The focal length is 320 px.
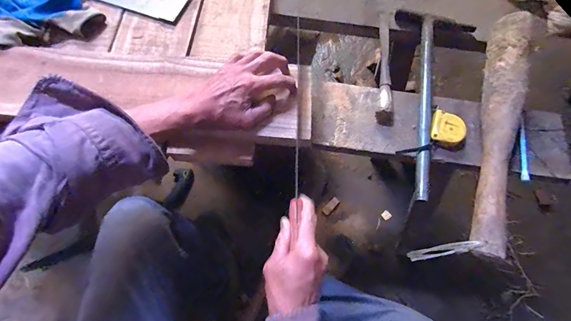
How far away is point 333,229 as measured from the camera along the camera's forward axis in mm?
961

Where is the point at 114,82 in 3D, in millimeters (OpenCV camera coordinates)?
(-270, -123, 512)

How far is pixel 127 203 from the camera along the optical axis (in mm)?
502

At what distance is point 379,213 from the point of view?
0.981 metres

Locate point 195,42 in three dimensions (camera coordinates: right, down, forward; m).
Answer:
(-0.164, -0.216, 0.588)

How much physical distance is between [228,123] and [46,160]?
0.727 feet

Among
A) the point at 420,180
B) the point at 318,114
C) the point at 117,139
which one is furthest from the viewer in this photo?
the point at 318,114

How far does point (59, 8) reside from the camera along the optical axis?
59.5cm

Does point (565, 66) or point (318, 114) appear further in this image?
point (565, 66)

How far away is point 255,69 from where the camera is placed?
18.67 inches

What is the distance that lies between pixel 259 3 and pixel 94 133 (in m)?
0.427

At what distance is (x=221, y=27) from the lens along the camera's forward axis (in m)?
0.605

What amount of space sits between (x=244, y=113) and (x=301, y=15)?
31.3cm

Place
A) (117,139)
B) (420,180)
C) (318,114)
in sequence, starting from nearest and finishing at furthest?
(117,139), (420,180), (318,114)

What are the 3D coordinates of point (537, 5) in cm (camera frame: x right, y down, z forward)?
(102.3, -63.0, 126.4)

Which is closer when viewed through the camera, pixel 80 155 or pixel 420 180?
pixel 80 155

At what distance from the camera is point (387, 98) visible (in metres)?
0.567

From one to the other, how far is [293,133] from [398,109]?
22.3 centimetres

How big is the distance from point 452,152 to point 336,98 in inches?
8.93

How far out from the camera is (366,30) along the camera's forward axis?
2.193 ft

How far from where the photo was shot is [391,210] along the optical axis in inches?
38.70

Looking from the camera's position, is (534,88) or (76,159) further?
(534,88)

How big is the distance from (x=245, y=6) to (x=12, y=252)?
1.767 ft
